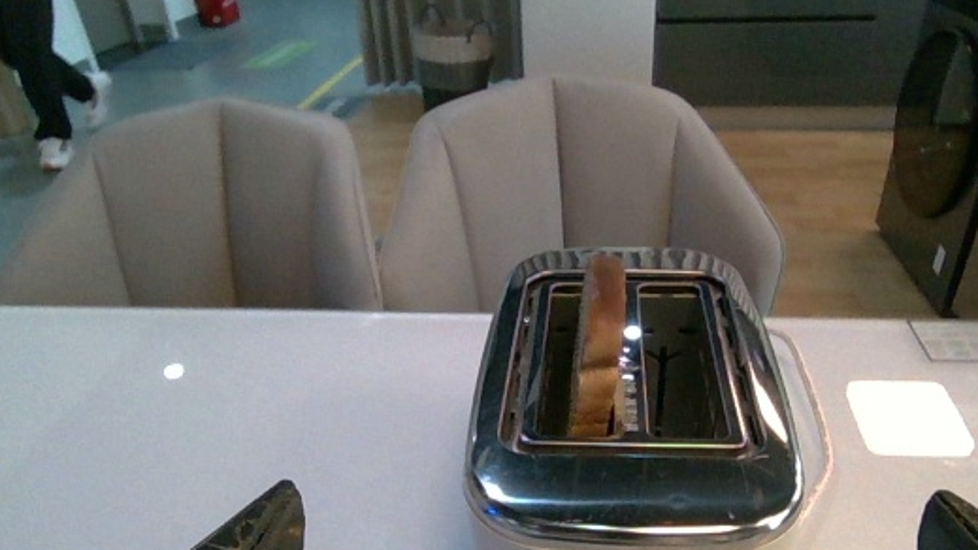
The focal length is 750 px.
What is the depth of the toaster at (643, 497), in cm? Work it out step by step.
True size ≈ 14.2 cm
Endpoints: (466, 497), (803, 497)
Apparent size = 803 - 466 = 337 px
Depth = focal length · true size / apparent size = 750 · 14.2 / 337 = 31.6 cm
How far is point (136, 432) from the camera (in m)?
0.653
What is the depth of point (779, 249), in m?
0.914
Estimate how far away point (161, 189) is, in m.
0.922
